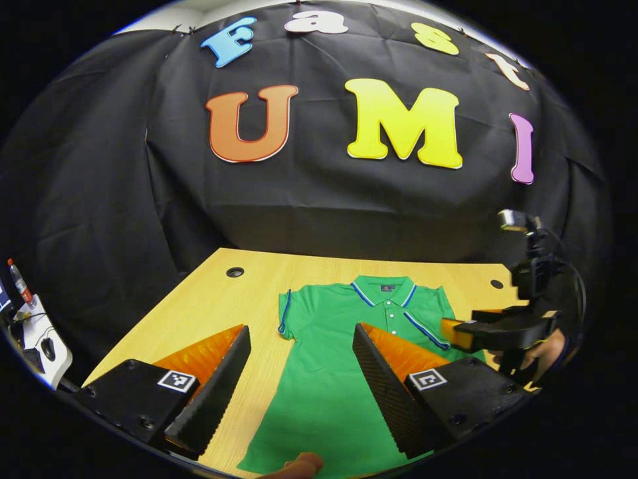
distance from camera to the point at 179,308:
15.6 in
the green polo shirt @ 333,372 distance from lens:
11.0 in
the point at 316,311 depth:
17.2 in
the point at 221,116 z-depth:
20.6 in
